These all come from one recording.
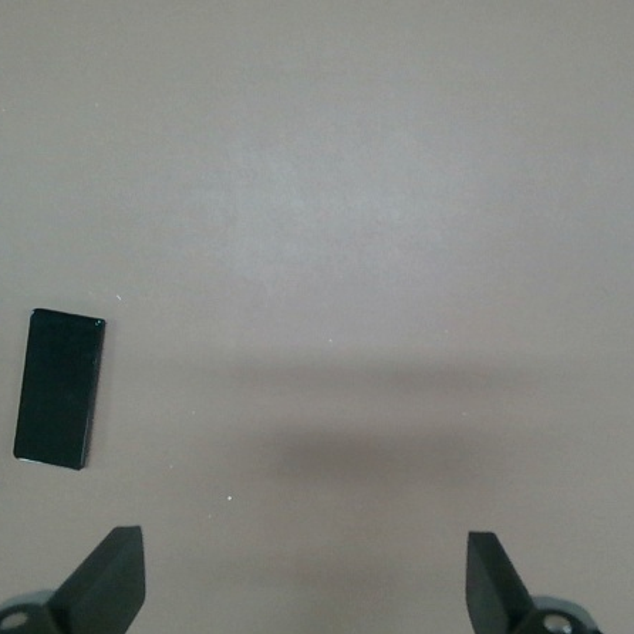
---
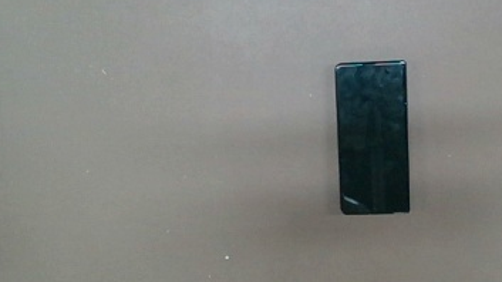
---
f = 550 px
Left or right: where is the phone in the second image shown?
right

